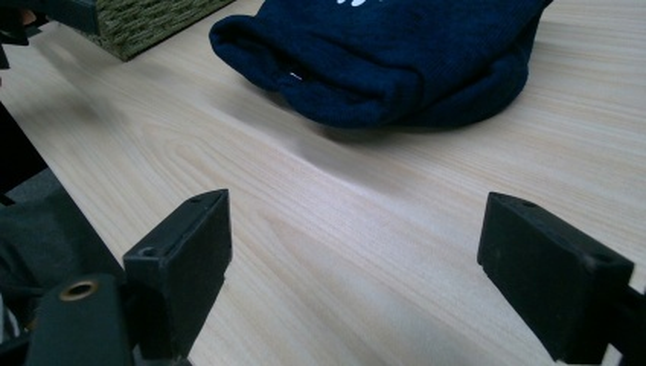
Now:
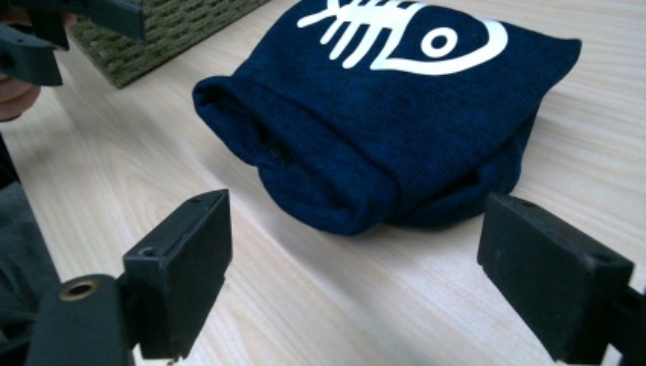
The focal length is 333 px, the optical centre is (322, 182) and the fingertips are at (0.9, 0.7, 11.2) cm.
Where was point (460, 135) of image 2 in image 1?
[472, 35]
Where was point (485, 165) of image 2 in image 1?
[497, 61]
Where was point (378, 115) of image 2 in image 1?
[394, 26]
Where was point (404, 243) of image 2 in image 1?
[424, 145]
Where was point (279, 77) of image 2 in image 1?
[292, 18]
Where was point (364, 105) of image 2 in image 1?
[380, 21]
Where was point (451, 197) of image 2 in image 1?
[469, 88]
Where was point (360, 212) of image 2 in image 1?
[389, 94]
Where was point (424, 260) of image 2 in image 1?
[446, 155]
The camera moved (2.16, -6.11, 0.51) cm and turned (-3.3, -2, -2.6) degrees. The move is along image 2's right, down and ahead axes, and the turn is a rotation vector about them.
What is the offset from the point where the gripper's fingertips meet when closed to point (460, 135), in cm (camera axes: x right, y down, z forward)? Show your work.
Same point in image 1: (472, 35)
Lens distortion: small
With the camera's turn undone = (472, 35) rotated by (3.3, 2, 2.6) degrees = (498, 16)
Shift in y = 16 - 135 = -119 px
Pixels from centre = 16 - 182 = -166 px
Depth = (focal length * move down - pixels from centre * move ahead) / shift = (333 * (-6.11) - (-166) * 0.51) / (-119) = (-2034.63 - (-84.66)) / (-119) = -1949.97 / (-119) = 16.4 cm
Right of the camera = (x - centre x) * depth / focal length = (460 - 322) * 16.4 / 333 = 6.8 cm
Down from the camera = (y - centre y) * depth / focal length = (135 - 182) * 16.4 / 333 = -2.3 cm
Offset = (right, down, depth) - fingertips = (6.8, -2.3, 16.4) - (0.9, 0.7, 11.2) = (5.9, -3.0, 5.2) cm
Between the fingers? no
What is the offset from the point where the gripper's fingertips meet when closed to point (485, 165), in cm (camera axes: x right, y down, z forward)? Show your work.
Same point in image 1: (497, 61)
Lens distortion: small
With the camera's turn undone = (497, 61) rotated by (3.3, 2, 2.6) degrees = (522, 45)
Shift in y = 45 - 165 = -120 px
Pixels from centre = 45 - 182 = -137 px
Depth = (focal length * move down - pixels from centre * move ahead) / shift = (333 * (-6.11) - (-137) * 0.51) / (-120) = (-2034.63 - (-69.87)) / (-120) = -1964.76 / (-120) = 16.4 cm
Right of the camera = (x - centre x) * depth / focal length = (485 - 322) * 16.4 / 333 = 8.0 cm
Down from the camera = (y - centre y) * depth / focal length = (165 - 182) * 16.4 / 333 = -0.8 cm
Offset = (right, down, depth) - fingertips = (8.0, -0.8, 16.4) - (0.9, 0.7, 11.2) = (7.1, -1.5, 5.2) cm
Between the fingers? no
